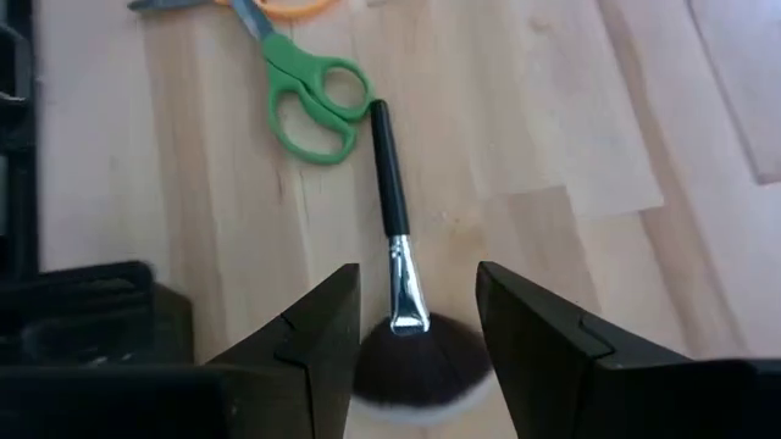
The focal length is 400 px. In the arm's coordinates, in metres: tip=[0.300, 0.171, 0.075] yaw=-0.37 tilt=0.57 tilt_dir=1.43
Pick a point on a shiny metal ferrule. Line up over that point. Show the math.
Shiny metal ferrule: at (410, 322)
Spot straight below the gripper: (436, 289)
Error right in the picture ~ -0.012 m
Error up in the picture ~ -0.014 m
Picture right, in the arm's axes = (cos(yaw), sin(yaw)) = (cos(-0.37), sin(-0.37)) = (0.932, -0.362)
Picture up, in the arm's axes = (-sin(yaw), cos(yaw)) = (0.362, 0.932)
Move = error right * picture right + error up * picture up = -0.012 * (0.932, -0.362) + (-0.014) * (0.362, 0.932) = (-0.016, -0.009) m
Goal = tip + move = (0.300, 0.171) + (-0.016, -0.009) = (0.284, 0.162) m
Distance to move = sqrt((-0.016)**2 + (-0.009)**2) = 0.018 m
Lined up before the move (within 0.02 m)? 0.018 < 0.02, so yes
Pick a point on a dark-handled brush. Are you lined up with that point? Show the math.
Dark-handled brush: at (424, 364)
Spot straight below the gripper: (436, 289)
Error right in the picture ~ -0.006 m
Error up in the picture ~ -0.034 m
Picture right, in the arm's axes = (cos(yaw), sin(yaw)) = (cos(-0.37), sin(-0.37)) = (0.932, -0.362)
Picture up, in the arm's axes = (-sin(yaw), cos(yaw)) = (0.362, 0.932)
Move = error right * picture right + error up * picture up = -0.006 * (0.932, -0.362) + (-0.034) * (0.362, 0.932) = (-0.018, -0.030) m
Goal = tip + move = (0.300, 0.171) + (-0.018, -0.030) = (0.282, 0.141) m
Distance to move = sqrt((-0.018)**2 + (-0.030)**2) = 0.035 m
Lined up (within 0.02 m)? 0.035 >= 0.02, so no
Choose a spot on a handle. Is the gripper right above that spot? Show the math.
Handle: at (386, 160)
Spot straight below the gripper: (436, 289)
Error right in the picture ~ -0.023 m
Error up in the picture ~ 0.063 m
Picture right, in the arm's axes = (cos(yaw), sin(yaw)) = (cos(-0.37), sin(-0.37)) = (0.932, -0.362)
Picture up, in the arm's axes = (-sin(yaw), cos(yaw)) = (0.362, 0.932)
Move = error right * picture right + error up * picture up = -0.023 * (0.932, -0.362) + 0.063 * (0.362, 0.932) = (0.001, 0.067) m
Goal = tip + move = (0.300, 0.171) + (0.001, 0.067) = (0.301, 0.238) m
Distance to move = sqrt(0.001**2 + 0.067**2) = 0.067 m
Lined up (within 0.02 m)? 0.067 >= 0.02, so no
